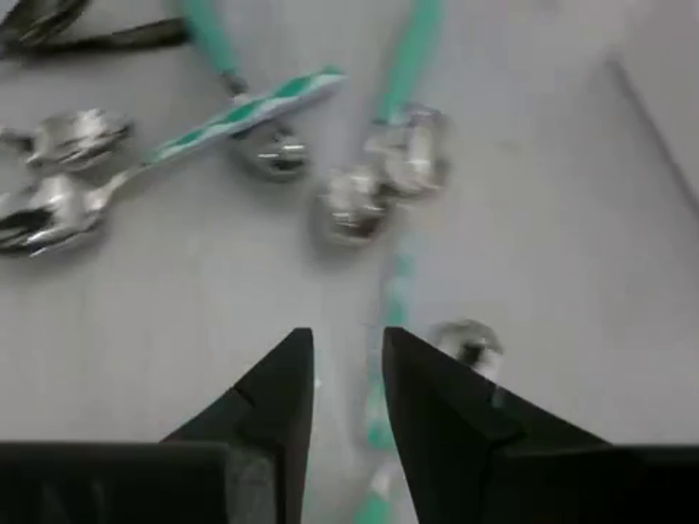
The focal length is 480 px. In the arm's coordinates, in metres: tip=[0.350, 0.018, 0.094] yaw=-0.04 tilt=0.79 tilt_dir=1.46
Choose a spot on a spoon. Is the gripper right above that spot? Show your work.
Spoon: at (34, 220)
Going straight down, the gripper lands at: (308, 406)
Offset right in the image ≈ -0.119 m
Offset up in the image ≈ 0.070 m
Image right, in the arm's axes = (cos(yaw), sin(yaw)) = (cos(-0.04), sin(-0.04)) = (0.999, -0.040)
Image up, in the arm's axes = (-sin(yaw), cos(yaw)) = (0.040, 0.999)
Move = offset right * image right + offset up * image up = -0.119 * (0.999, -0.040) + 0.070 * (0.040, 0.999) = (-0.116, 0.075) m
Target = tip + move = (0.350, 0.018) + (-0.116, 0.075) = (0.234, 0.093) m
Distance to move = sqrt((-0.116)^2 + 0.075^2) = 0.138 m
Lined up (within 0.02 m)? 0.138 >= 0.02, so no
